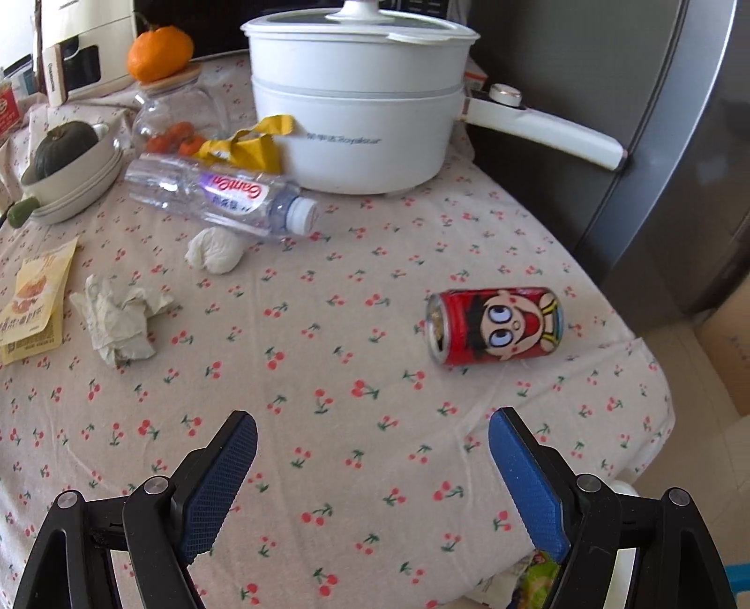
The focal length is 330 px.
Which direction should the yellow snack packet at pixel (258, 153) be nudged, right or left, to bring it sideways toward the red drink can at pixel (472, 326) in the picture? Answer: Right.
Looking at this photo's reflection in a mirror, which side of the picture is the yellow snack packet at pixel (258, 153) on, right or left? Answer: Right.
